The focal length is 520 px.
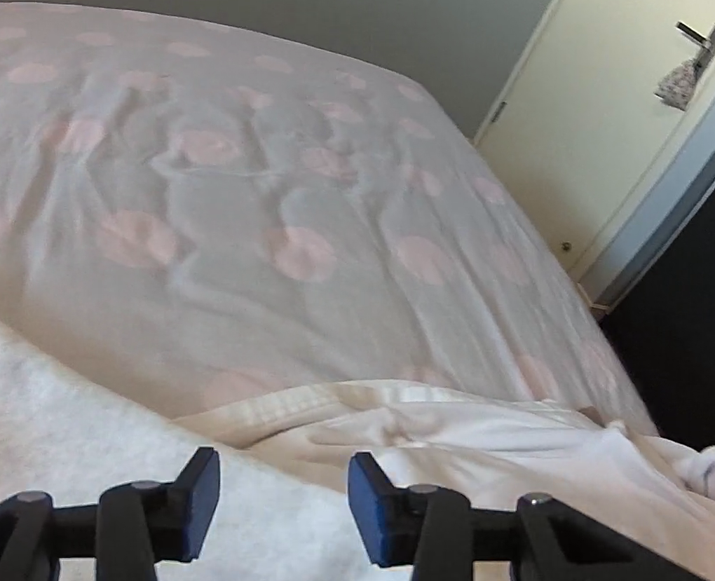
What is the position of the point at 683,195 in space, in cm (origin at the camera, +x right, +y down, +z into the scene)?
(93.8, -28.5, 126.4)

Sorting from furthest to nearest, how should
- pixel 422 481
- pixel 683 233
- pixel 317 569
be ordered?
pixel 683 233 > pixel 422 481 > pixel 317 569

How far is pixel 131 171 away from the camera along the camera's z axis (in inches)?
18.17

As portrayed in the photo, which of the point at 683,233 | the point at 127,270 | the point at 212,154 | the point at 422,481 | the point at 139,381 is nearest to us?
the point at 422,481

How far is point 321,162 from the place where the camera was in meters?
0.616

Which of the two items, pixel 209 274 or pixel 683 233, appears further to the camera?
pixel 683 233

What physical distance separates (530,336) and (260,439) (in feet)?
1.136

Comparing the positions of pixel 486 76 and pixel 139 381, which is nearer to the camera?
pixel 139 381

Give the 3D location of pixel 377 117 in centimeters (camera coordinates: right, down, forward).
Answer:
(3.7, -27.6, 80.3)

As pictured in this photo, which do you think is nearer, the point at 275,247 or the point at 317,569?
the point at 317,569

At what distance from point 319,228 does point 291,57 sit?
1.670 feet

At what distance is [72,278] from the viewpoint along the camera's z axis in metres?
0.347

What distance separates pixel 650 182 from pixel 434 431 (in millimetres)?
1387

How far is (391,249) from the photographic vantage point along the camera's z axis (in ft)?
1.778

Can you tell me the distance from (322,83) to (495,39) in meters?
1.315

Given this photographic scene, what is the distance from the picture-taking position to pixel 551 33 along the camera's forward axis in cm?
175.0

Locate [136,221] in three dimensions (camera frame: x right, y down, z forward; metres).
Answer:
(-0.187, -0.062, 0.416)

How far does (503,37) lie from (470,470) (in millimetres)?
1944

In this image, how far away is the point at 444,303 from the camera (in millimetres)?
514

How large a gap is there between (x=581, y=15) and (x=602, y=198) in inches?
28.35

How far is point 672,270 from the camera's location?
134.9cm

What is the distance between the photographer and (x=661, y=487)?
0.259 m

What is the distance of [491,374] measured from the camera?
471 millimetres
